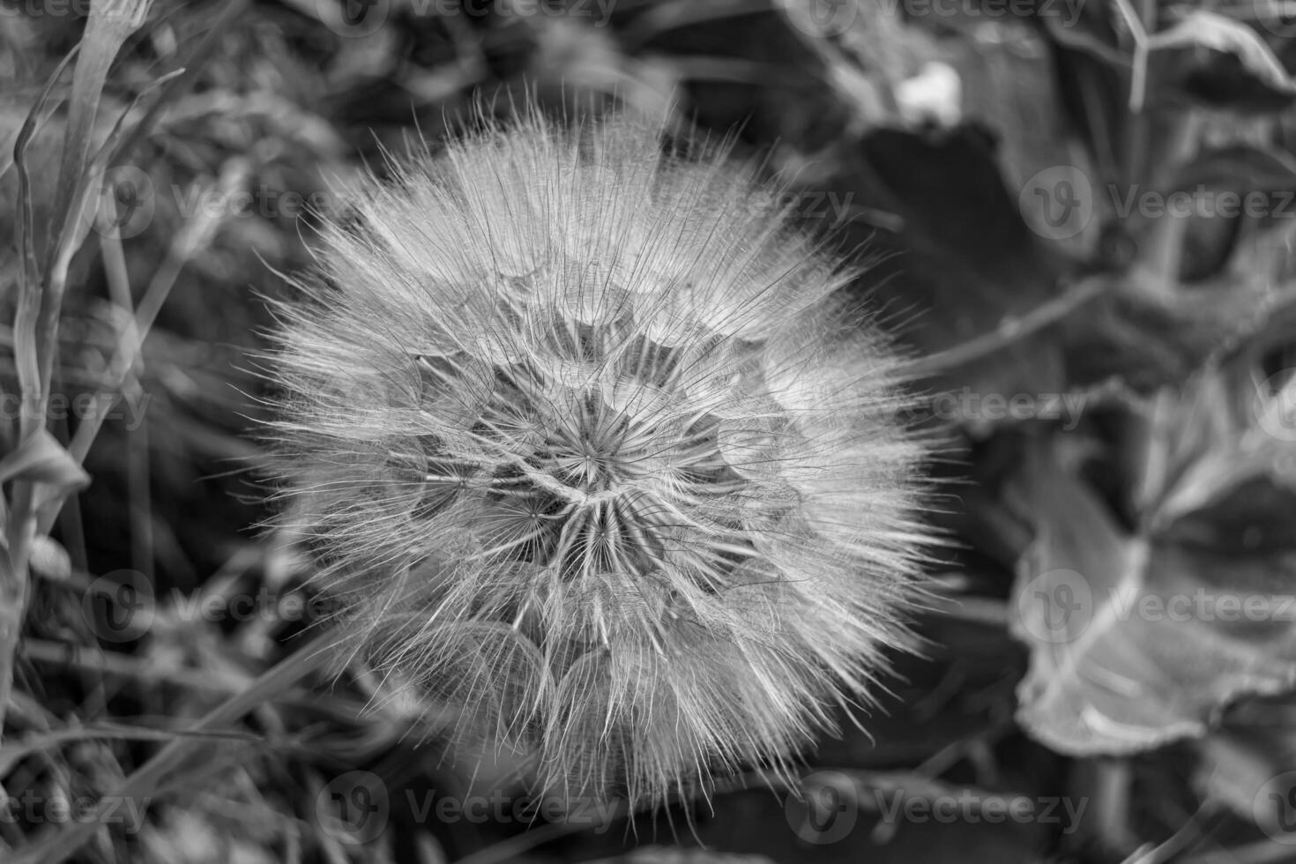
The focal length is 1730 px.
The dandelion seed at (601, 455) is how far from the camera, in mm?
176 mm
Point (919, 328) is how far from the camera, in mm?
240 mm
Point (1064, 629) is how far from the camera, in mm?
231 mm
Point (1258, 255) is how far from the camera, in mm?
252 mm
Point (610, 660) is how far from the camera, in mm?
175 mm
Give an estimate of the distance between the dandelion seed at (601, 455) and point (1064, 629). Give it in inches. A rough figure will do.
3 in
